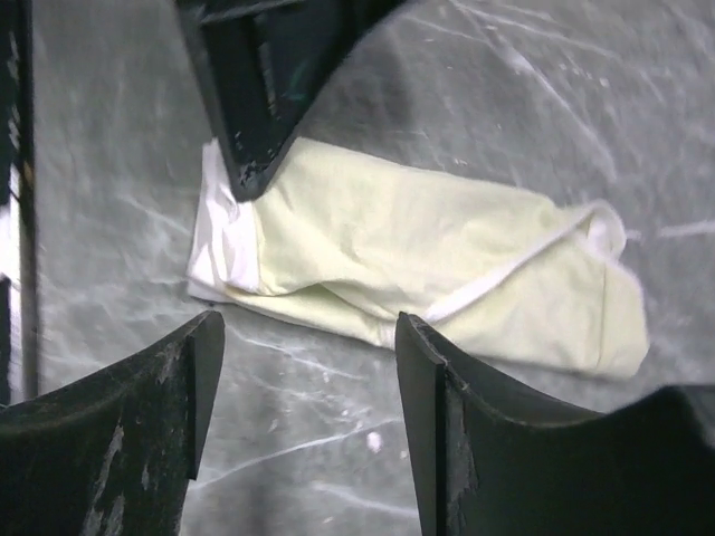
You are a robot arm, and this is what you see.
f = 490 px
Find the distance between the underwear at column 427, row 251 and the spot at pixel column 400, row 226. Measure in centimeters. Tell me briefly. 1.8 centimeters or so.
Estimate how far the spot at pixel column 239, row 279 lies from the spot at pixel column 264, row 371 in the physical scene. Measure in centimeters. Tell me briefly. I'd say 4.4 centimeters.
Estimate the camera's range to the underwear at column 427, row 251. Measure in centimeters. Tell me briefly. About 23.2 centimeters.
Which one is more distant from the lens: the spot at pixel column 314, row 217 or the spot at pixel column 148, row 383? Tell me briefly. My answer is the spot at pixel column 314, row 217.
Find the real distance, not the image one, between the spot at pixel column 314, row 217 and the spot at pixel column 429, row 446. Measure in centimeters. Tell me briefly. Just about 13.4 centimeters.
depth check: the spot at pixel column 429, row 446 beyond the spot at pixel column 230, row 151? No.
